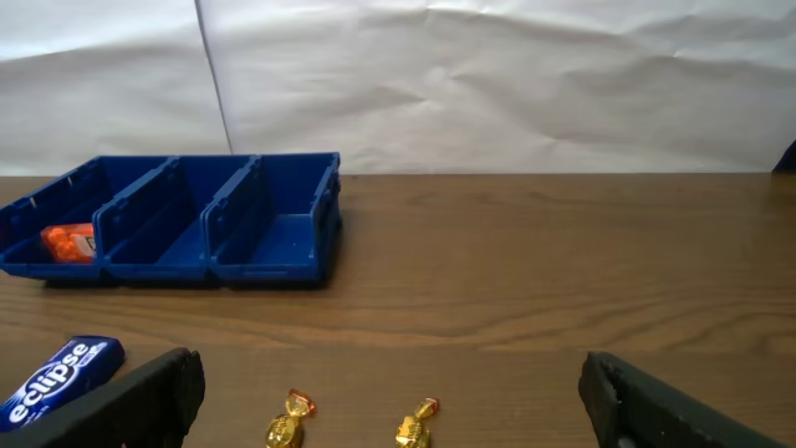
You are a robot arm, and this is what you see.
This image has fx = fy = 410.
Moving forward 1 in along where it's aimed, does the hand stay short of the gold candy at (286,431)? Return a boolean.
true

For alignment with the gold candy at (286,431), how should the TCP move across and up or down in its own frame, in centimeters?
You'd move 7.0 cm to the left and 15.7 cm down.

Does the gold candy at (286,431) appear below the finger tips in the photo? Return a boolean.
True.

